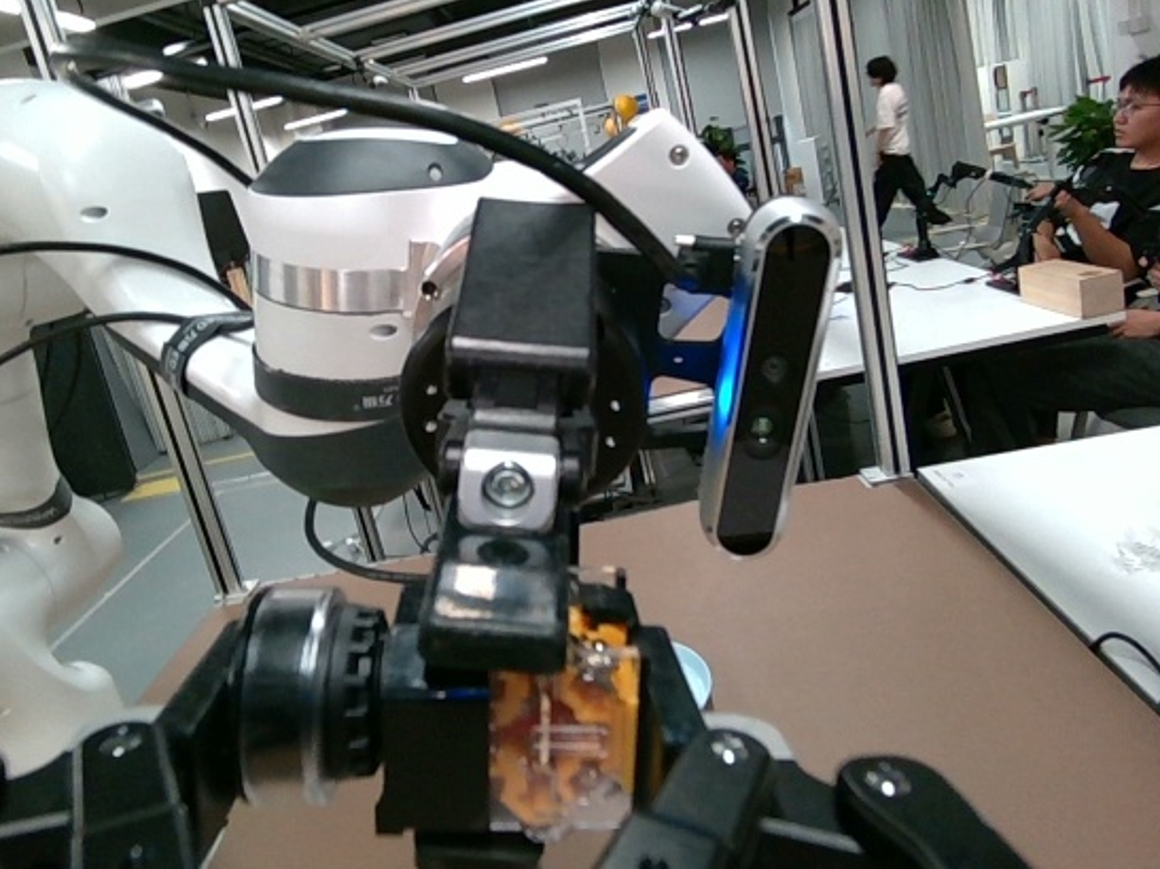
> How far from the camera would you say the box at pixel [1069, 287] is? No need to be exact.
2.0 meters
